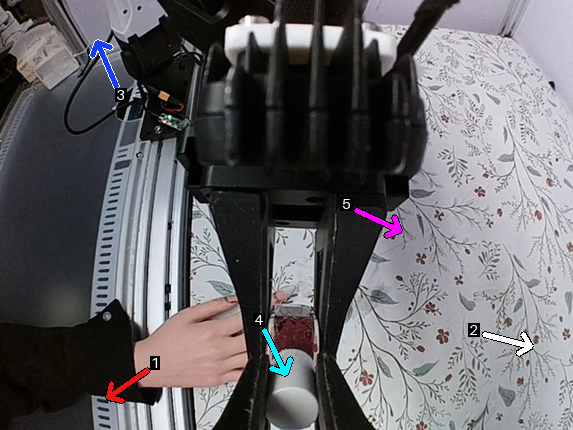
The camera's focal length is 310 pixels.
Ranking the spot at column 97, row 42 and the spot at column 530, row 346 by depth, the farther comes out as the spot at column 97, row 42.
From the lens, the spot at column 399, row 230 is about 34 centimeters away.
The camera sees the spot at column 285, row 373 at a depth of 8 centimeters.
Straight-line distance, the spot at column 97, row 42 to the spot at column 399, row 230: 72 centimeters.
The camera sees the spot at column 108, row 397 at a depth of 25 centimeters.
